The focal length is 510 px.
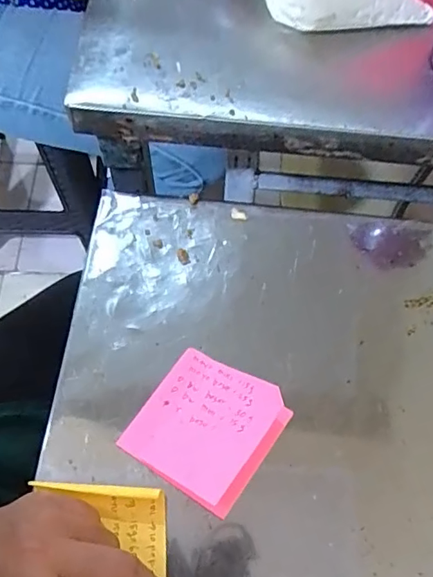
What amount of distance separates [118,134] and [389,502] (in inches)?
11.96

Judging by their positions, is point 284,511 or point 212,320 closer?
point 284,511

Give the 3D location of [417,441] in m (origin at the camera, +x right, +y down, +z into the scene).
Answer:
(0.120, 0.092, 0.294)

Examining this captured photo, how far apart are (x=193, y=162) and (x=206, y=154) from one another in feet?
0.066

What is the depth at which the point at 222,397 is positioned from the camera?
0.297 meters

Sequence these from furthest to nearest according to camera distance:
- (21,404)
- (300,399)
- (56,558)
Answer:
(21,404)
(300,399)
(56,558)

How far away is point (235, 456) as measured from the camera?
266 mm

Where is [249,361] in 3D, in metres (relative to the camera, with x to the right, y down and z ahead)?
(0.021, 0.048, 0.321)

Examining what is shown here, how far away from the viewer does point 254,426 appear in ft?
0.904

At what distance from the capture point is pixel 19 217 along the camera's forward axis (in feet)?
3.429

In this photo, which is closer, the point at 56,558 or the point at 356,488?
the point at 56,558

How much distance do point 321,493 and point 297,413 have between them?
49mm

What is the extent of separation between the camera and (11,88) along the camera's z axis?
66.9cm

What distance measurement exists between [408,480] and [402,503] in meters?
0.014

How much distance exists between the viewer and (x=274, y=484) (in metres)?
0.283

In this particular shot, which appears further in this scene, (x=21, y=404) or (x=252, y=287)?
(x=21, y=404)

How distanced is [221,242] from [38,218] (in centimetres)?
77.3

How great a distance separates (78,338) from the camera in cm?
33.3

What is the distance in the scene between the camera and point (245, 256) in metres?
0.360

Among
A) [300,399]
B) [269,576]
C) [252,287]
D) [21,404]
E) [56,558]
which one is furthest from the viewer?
[21,404]

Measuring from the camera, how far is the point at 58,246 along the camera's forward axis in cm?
116.1

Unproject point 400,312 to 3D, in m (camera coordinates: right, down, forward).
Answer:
(0.121, 0.018, 0.338)

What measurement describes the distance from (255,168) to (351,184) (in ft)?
0.304
